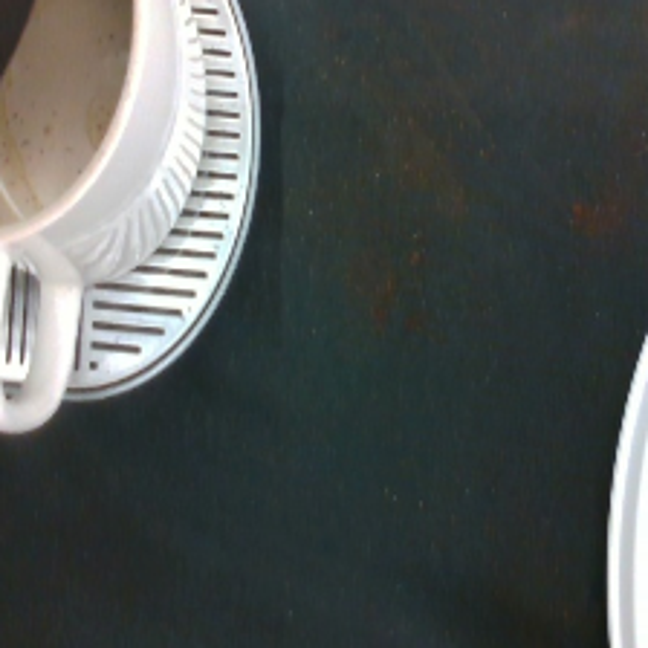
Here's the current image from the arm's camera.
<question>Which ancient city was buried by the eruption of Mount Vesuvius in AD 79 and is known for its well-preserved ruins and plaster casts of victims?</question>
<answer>Pompeii</answer>
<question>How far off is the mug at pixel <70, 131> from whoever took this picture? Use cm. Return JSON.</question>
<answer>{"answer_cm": 29.4}</answer>
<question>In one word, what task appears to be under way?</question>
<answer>Coffee-making</answer>
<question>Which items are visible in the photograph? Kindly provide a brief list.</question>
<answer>White mug, slotted tray, dark surface, white curved object</answer>
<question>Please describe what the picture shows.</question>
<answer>The picture shows a white ribbed vessel with a handle resting on a rounded, slotted metallic base at the left, above a dark, speckled surface, with the edge of a white curved object at the right.</answer>
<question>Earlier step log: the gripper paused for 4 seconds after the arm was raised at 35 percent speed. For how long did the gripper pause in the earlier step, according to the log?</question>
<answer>The gripper paused for 4 seconds.</answer>
